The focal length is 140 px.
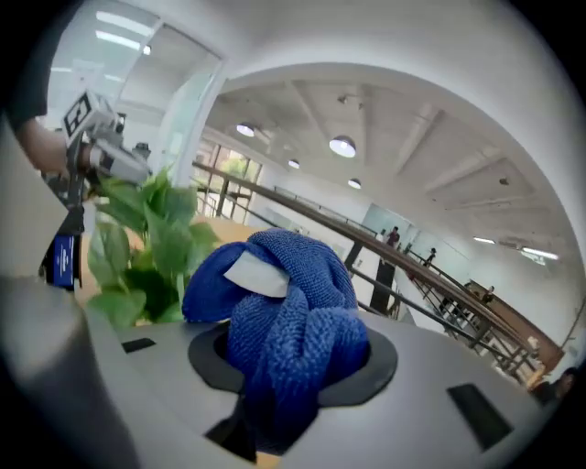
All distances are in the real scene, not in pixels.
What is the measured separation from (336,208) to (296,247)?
6.17 m

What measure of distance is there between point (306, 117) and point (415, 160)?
360.6 cm

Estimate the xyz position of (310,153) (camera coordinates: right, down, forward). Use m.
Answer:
(0.705, -3.506, 5.336)

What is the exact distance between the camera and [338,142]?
207.1cm

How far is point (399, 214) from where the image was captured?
4802 mm

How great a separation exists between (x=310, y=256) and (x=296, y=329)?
0.04 m

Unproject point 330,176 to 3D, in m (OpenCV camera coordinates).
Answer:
(1.534, -2.499, 5.414)

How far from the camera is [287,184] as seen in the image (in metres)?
6.50

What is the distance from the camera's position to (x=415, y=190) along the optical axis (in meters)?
4.30

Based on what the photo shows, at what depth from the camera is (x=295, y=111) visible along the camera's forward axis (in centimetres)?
325.5

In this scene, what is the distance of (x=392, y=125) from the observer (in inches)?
95.28

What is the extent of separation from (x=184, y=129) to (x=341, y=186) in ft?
18.37

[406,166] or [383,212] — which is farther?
[383,212]

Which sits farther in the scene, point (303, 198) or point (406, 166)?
point (303, 198)

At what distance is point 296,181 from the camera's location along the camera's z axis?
631.1 cm

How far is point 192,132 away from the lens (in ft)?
3.87

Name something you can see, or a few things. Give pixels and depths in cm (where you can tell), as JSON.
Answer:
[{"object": "plant", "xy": [147, 246]}, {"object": "cloth", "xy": [287, 321], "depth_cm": 5.6}]

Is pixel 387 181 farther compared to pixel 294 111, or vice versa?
pixel 387 181
